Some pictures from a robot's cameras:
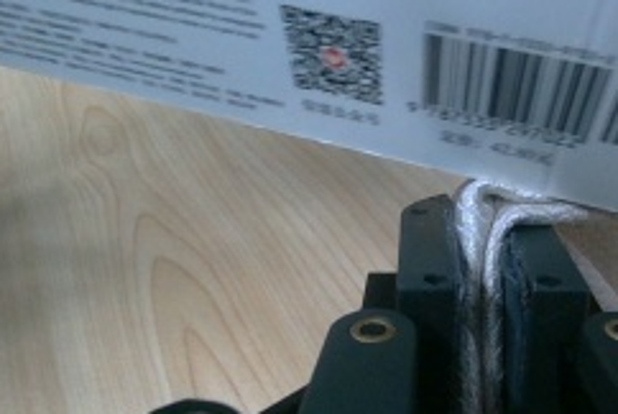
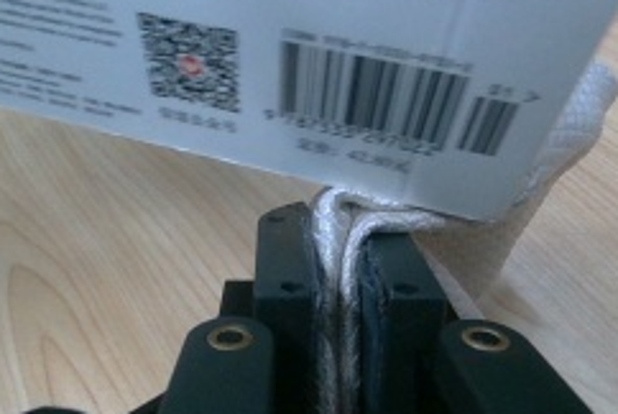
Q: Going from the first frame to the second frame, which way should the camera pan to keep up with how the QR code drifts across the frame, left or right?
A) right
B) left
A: B)
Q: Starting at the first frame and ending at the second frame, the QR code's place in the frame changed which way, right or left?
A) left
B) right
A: A)
